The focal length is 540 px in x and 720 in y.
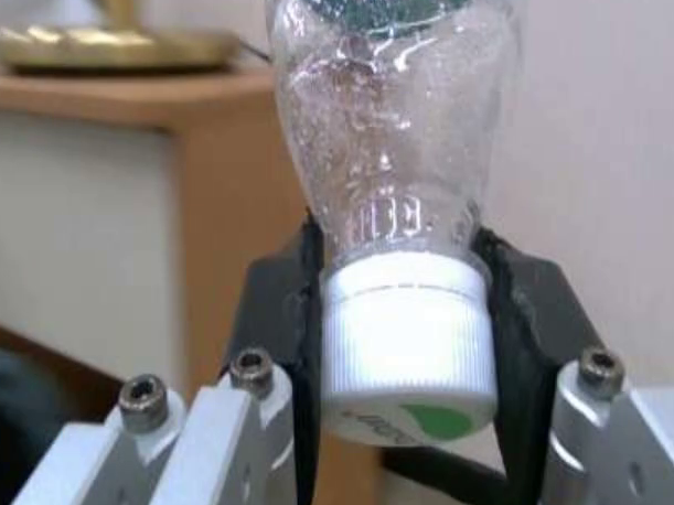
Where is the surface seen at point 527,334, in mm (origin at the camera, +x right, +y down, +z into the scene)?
(34, 11, 94)

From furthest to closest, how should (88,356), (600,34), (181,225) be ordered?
(600,34)
(88,356)
(181,225)

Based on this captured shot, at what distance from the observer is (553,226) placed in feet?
2.025

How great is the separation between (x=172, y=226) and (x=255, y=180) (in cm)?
7.8

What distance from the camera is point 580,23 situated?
1.849 feet

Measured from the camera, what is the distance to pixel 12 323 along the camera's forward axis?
0.468 metres

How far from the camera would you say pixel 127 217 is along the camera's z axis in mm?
364

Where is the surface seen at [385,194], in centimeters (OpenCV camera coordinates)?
(1.0, -0.9, 10.9)

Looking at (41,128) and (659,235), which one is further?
(659,235)

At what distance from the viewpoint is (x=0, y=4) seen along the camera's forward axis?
0.699 meters

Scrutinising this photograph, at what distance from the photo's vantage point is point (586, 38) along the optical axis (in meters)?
0.564

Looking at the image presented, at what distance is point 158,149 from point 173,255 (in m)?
0.052

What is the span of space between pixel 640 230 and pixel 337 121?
0.566 meters

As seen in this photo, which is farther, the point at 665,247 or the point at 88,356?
the point at 665,247

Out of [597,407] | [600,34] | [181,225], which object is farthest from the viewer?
[600,34]

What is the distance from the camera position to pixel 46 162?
39.1 centimetres

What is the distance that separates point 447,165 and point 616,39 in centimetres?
53.7

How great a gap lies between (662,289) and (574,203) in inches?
4.51

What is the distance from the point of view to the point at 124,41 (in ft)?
1.428

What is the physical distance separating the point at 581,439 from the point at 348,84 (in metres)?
0.065

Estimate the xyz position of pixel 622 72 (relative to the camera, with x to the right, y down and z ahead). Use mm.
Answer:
(298, -141, 553)

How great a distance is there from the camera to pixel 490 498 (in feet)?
2.319
